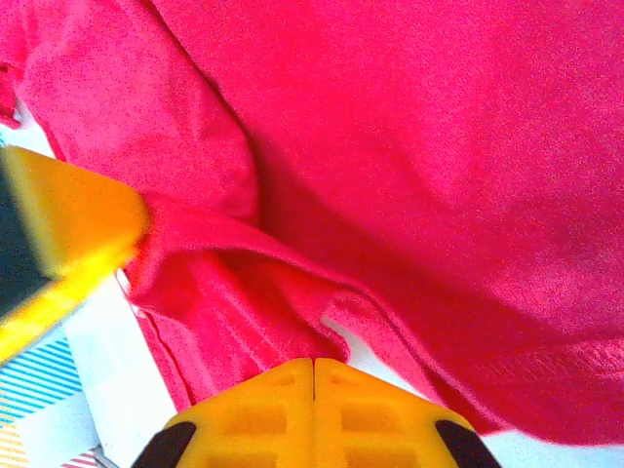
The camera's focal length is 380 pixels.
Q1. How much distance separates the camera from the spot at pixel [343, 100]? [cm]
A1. 12.4 cm

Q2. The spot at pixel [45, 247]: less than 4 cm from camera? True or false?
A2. false

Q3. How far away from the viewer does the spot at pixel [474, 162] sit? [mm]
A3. 99 mm

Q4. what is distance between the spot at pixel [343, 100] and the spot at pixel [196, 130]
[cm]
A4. 7.3 cm

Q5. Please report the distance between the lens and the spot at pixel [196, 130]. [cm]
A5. 16.5 cm

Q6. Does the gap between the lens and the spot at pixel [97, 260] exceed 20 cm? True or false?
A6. false

